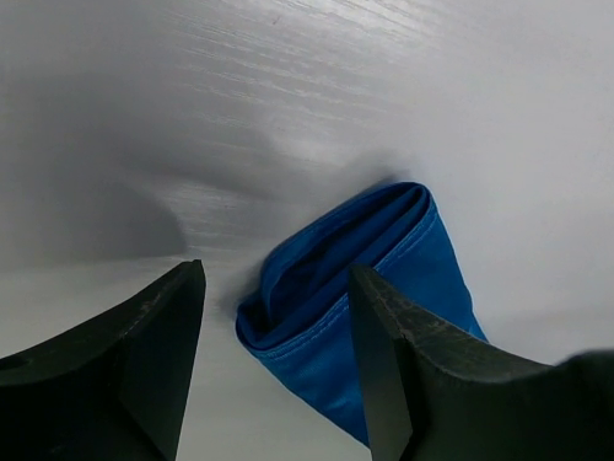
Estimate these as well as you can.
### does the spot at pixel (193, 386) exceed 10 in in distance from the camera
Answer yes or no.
No.

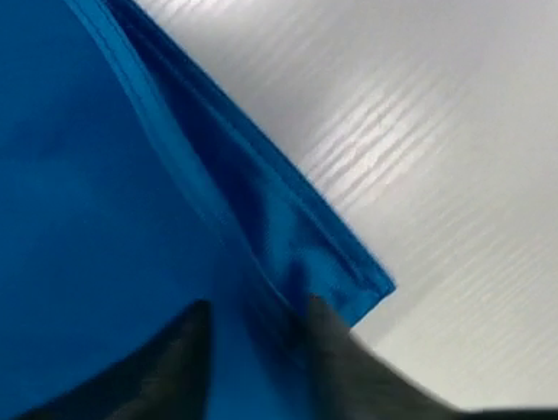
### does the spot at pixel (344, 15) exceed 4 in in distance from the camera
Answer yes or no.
Yes.

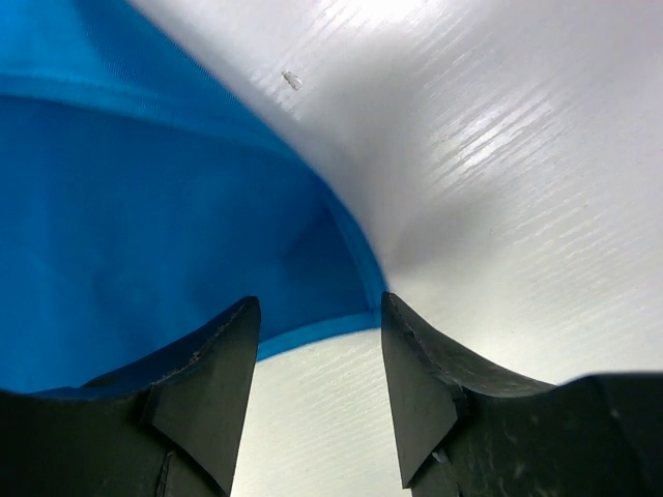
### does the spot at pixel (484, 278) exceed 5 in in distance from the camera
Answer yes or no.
Yes.

